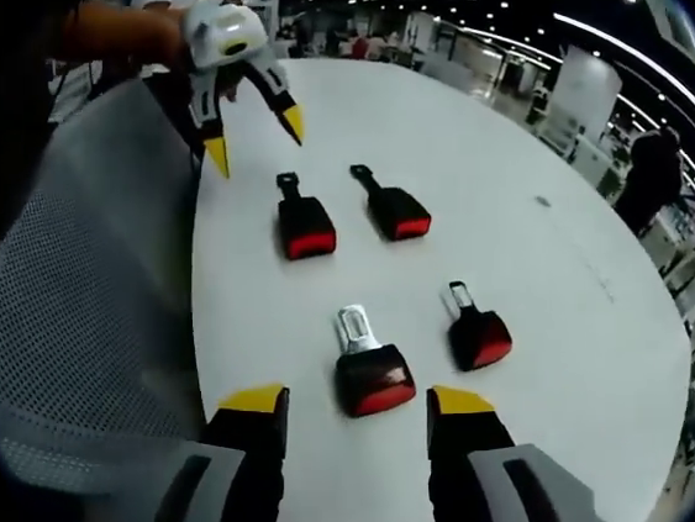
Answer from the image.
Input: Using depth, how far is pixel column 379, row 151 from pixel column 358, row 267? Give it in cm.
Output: 27.0 cm
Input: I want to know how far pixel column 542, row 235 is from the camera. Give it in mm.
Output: 357 mm
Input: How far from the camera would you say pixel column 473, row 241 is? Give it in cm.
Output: 31.6 cm
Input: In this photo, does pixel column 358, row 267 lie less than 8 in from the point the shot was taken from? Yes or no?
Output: no
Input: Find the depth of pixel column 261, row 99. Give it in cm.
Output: 59.3 cm
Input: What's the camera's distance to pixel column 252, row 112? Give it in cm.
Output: 51.8 cm
